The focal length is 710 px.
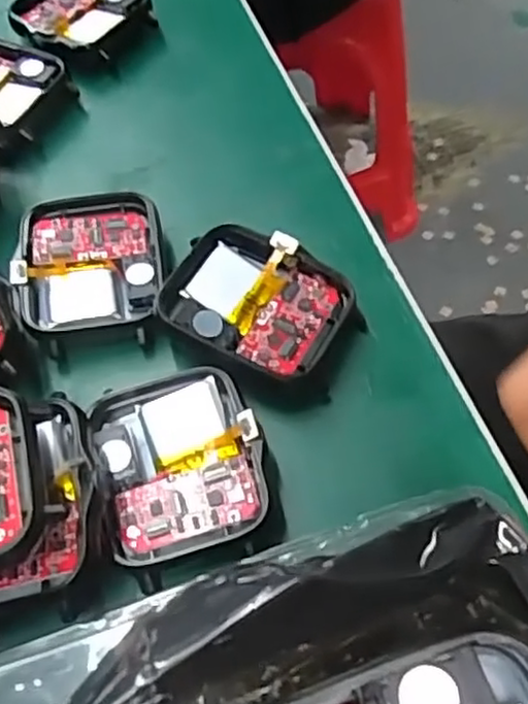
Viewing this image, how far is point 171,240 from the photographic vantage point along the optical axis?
202 millimetres

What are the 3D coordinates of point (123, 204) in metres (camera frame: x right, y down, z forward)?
(-0.039, -0.041, 0.197)

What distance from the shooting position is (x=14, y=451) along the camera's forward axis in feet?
0.461

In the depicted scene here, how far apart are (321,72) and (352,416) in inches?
46.49

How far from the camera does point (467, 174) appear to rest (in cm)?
118.3

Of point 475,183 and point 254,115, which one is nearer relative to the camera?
point 254,115

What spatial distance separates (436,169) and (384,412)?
1.104 m

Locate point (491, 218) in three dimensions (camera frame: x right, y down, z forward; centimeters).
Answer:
(35.1, -20.7, 111.7)

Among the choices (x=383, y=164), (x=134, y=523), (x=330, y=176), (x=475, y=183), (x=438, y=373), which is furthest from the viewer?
(x=475, y=183)

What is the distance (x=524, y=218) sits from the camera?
1.116 meters

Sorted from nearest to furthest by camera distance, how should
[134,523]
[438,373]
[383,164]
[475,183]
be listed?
[134,523]
[438,373]
[383,164]
[475,183]

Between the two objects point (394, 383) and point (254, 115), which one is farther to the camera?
point (254, 115)

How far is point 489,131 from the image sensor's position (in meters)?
1.216

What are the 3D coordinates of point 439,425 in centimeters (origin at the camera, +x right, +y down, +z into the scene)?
(4.1, 1.7, 16.5)

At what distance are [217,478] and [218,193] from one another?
0.094 m

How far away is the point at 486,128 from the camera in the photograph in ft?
4.005

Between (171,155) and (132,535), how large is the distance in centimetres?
12.3

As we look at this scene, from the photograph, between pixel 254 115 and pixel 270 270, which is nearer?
pixel 270 270

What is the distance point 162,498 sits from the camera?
15.3 centimetres

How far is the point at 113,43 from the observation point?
24.1 centimetres

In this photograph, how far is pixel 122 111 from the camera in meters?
0.233

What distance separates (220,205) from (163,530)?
0.328ft
